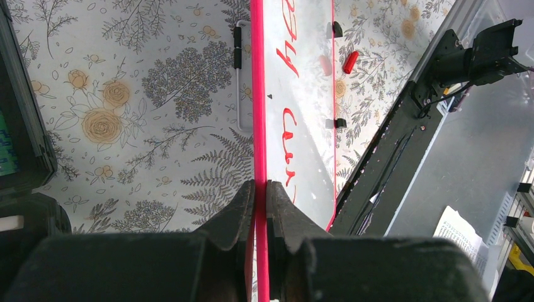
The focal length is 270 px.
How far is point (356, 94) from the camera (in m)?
0.475
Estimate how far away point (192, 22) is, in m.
0.347
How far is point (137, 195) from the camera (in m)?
0.323
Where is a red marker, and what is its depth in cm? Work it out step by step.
Position in the image: (351, 60)
Edges: (345, 72), (355, 51)
Size in the image = √((355 - 345)² + (72 - 51)²) = 23 px
Actual size ≈ 4.1 cm
Distance from the camera = focal length × actual size / size in the image = 270 × 4.1 / 23 = 48.1 cm
